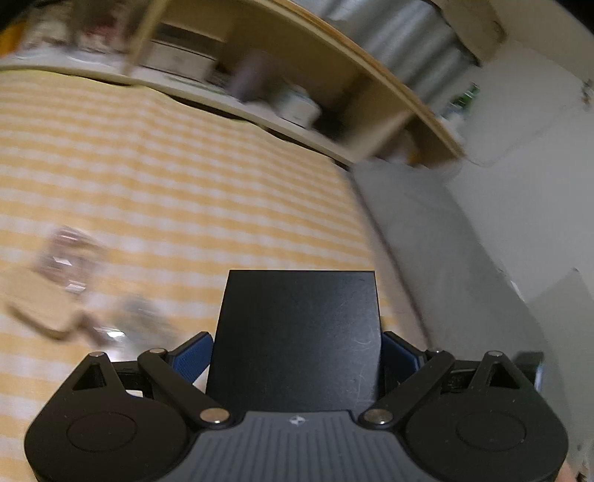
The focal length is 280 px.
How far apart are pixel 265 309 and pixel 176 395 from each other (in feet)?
0.24

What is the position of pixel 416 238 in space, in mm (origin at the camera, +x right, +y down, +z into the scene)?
(281, -74, 600)

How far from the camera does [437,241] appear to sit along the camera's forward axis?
594 mm

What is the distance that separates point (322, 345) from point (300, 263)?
1.020 ft

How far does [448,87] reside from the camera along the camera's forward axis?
861 millimetres

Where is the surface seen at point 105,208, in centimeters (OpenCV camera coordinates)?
(-23.5, -7.6, 27.6)

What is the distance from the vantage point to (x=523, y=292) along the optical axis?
0.64m

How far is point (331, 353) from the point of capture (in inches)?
4.89

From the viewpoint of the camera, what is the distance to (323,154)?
2.369 feet

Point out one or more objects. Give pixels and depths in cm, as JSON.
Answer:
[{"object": "blurred yellow checked cloth", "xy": [167, 193], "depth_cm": 35.0}, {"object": "black box", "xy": [297, 334], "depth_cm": 13.0}]

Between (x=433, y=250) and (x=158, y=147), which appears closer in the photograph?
(x=158, y=147)

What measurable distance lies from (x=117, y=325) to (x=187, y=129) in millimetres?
380

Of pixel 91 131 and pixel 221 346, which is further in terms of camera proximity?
pixel 91 131

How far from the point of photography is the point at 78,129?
287mm

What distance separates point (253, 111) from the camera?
0.58 meters

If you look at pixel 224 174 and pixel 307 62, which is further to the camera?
pixel 307 62

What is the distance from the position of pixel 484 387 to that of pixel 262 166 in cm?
52.1

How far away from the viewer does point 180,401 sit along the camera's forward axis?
0.213 feet
